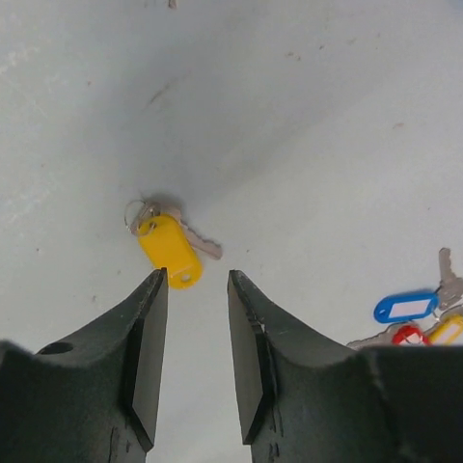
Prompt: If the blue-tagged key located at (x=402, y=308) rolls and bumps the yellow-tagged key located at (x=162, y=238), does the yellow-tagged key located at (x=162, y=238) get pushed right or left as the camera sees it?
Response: Left

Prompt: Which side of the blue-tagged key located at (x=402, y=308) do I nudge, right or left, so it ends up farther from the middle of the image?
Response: Left

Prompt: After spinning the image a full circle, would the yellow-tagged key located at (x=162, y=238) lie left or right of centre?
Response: Left

